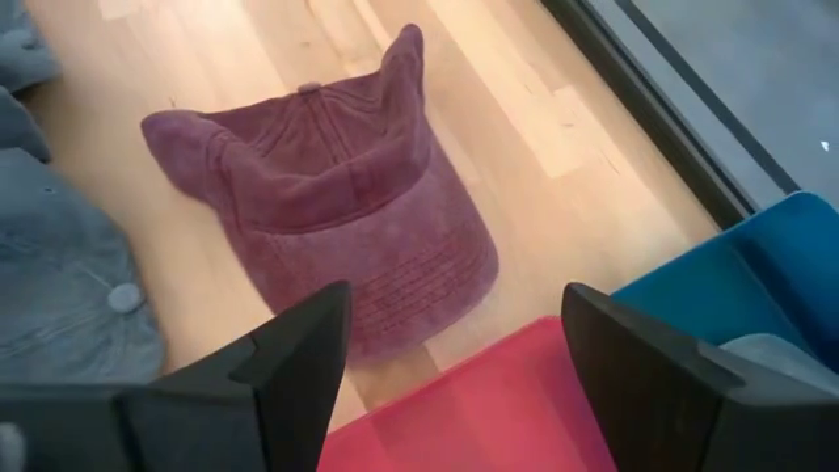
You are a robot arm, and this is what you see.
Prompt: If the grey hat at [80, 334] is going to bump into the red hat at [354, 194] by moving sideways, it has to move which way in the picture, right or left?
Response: right

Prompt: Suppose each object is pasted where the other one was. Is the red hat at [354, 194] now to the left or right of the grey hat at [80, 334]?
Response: left

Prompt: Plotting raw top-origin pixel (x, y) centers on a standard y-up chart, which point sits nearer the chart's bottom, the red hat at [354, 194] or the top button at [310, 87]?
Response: the top button

